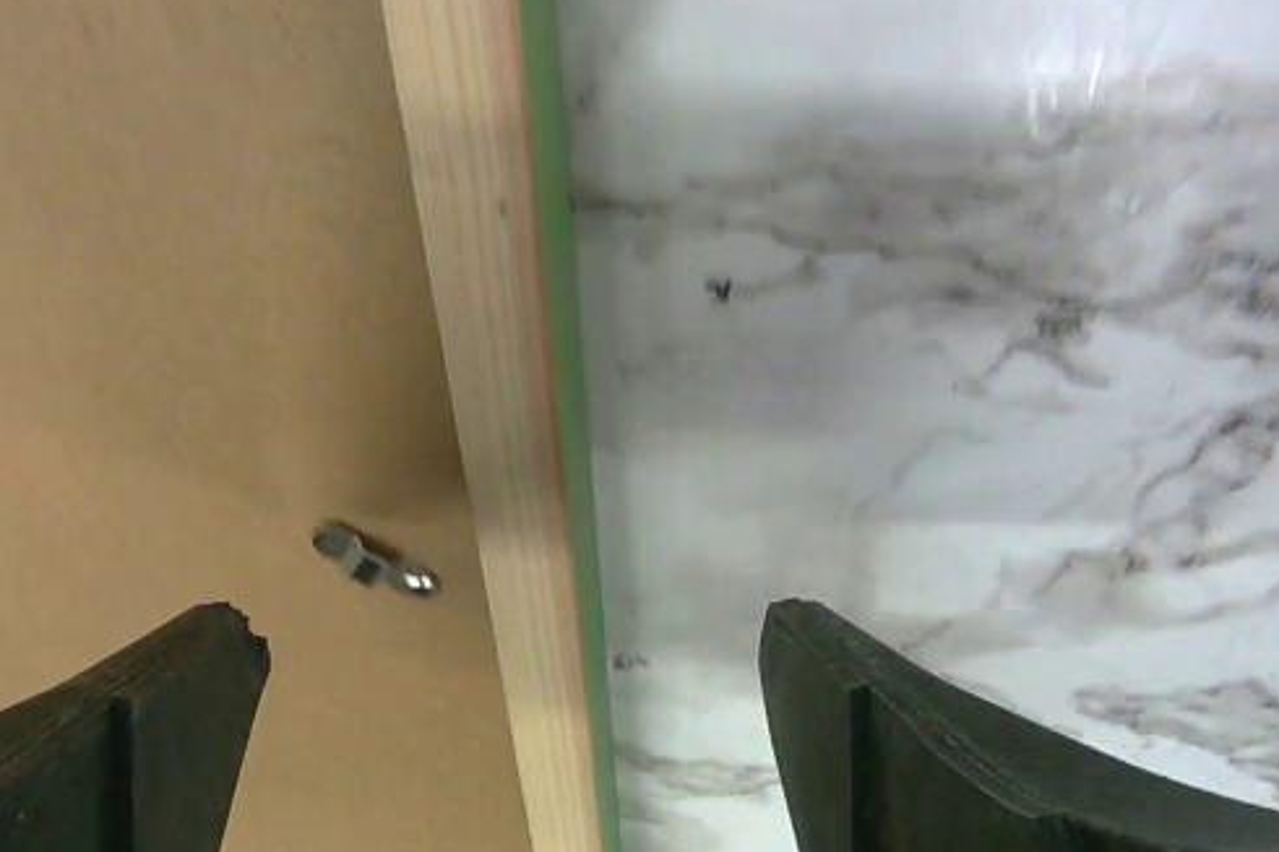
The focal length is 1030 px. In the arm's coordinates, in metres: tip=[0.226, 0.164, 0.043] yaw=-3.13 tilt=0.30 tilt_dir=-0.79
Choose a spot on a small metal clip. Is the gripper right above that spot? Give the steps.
Small metal clip: at (365, 561)
Spot straight below the gripper: (526, 566)
Error right in the image ~ -0.030 m
Error up in the image ~ -0.011 m
Image right, in the arm's axes = (cos(yaw), sin(yaw)) = (cos(-3.13), sin(-3.13)) = (-1.000, -0.012)
Image up, in the arm's axes = (-sin(yaw), cos(yaw)) = (0.012, -1.000)
Move = error right * image right + error up * image up = -0.030 * (-1.000, -0.012) + (-0.011) * (0.012, -1.000) = (0.030, 0.011) m
Goal = tip + move = (0.226, 0.164) + (0.030, 0.011) = (0.256, 0.175) m
Length of the move = sqrt(0.030**2 + 0.011**2) = 0.032 m
Lined up (within 0.02 m)? 0.032 >= 0.02, so no
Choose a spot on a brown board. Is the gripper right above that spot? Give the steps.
Brown board: at (69, 313)
Spot straight below the gripper: (526, 566)
Error right in the image ~ -0.074 m
Error up in the image ~ 0.033 m
Image right, in the arm's axes = (cos(yaw), sin(yaw)) = (cos(-3.13), sin(-3.13)) = (-1.000, -0.012)
Image up, in the arm's axes = (-sin(yaw), cos(yaw)) = (0.012, -1.000)
Move = error right * image right + error up * image up = -0.074 * (-1.000, -0.012) + 0.033 * (0.012, -1.000) = (0.074, -0.032) m
Goal = tip + move = (0.226, 0.164) + (0.074, -0.032) = (0.300, 0.132) m
Length of the move = sqrt(0.074**2 + (-0.032)**2) = 0.081 m
Lined up (within 0.02 m)? 0.081 >= 0.02, so no
